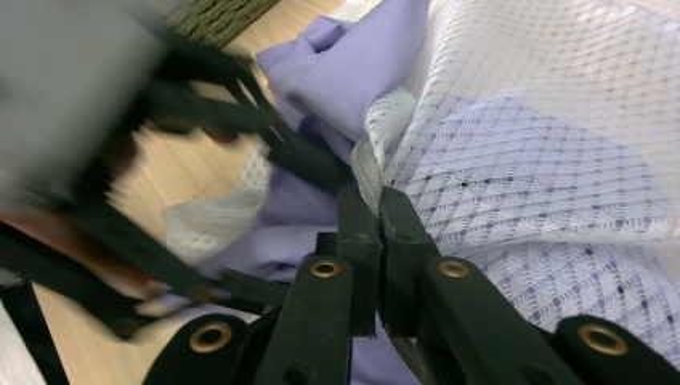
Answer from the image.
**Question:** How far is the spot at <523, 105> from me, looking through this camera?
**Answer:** Seen from the camera, the spot at <523, 105> lies at a depth of 0.20 m.

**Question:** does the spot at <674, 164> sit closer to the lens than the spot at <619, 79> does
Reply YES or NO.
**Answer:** YES

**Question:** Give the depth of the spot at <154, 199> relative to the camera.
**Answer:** The z-distance from the camera to the spot at <154, 199> is 0.26 m.

